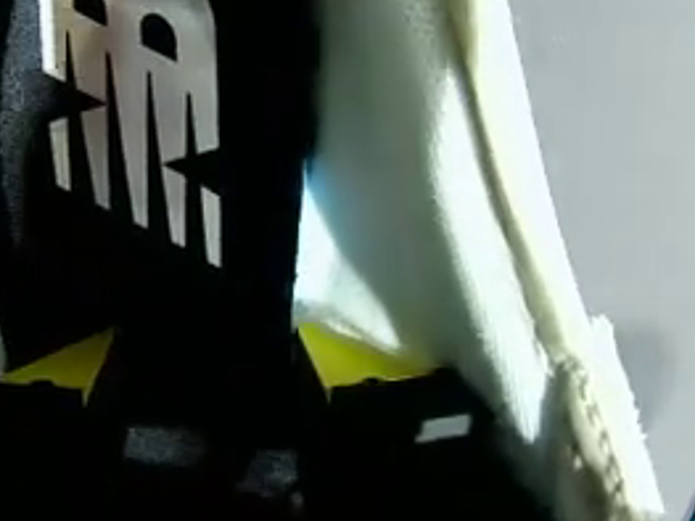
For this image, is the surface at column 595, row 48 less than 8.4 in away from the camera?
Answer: yes
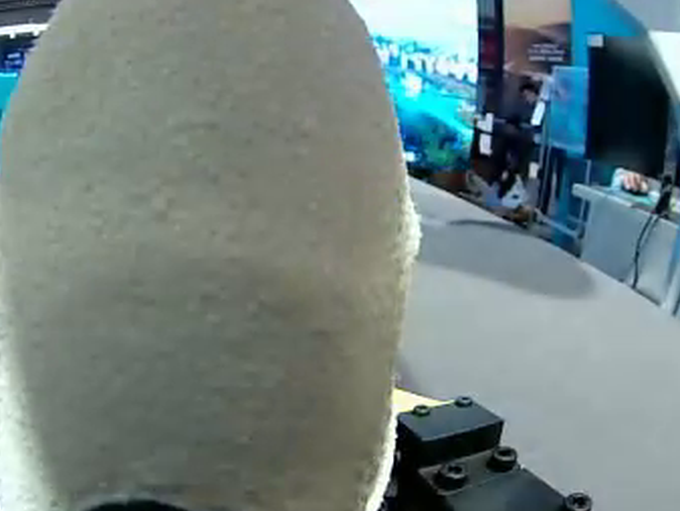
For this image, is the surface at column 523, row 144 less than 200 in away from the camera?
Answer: yes
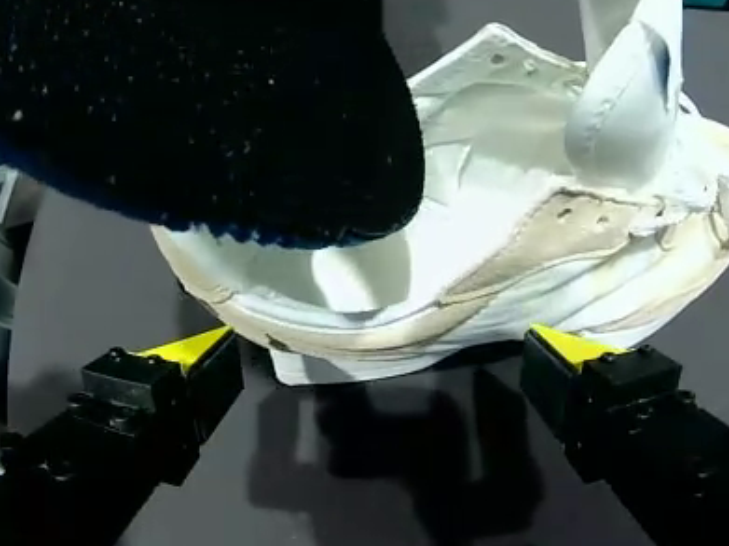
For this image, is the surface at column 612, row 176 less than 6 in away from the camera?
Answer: yes
